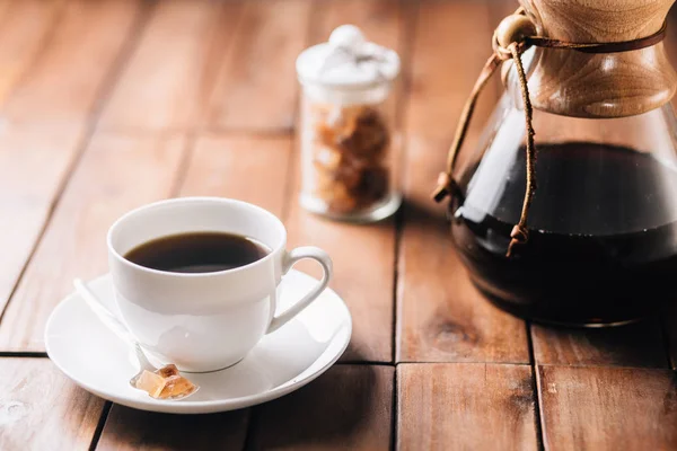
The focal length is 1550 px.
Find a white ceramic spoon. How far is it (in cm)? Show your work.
Position in the image: (121, 334)
Endpoints: (73, 280), (177, 399)
Apparent size = sqrt((177 - 73)**2 + (399 - 280)**2) = 158 px
Actual size ~ 8.1 cm
Distance = focal length * actual size / apparent size = 1550 * 8.1 / 158 = 79.5 cm
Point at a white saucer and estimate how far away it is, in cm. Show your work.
Position in the image: (217, 387)
Endpoints: (50, 357), (345, 346)
Apparent size = sqrt((345 - 50)**2 + (357 - 346)**2) = 295 px
Actual size ~ 14.7 cm
Distance = focal length * actual size / apparent size = 1550 * 14.7 / 295 = 77.2 cm
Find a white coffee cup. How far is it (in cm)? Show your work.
Position in the image: (204, 299)
Endpoints: (114, 285), (328, 279)
Apparent size = sqrt((328 - 114)**2 + (285 - 279)**2) = 214 px
Actual size ~ 10.3 cm
Distance = focal length * actual size / apparent size = 1550 * 10.3 / 214 = 74.6 cm
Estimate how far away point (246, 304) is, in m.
0.740
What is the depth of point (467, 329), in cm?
83.0
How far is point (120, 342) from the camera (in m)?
0.786
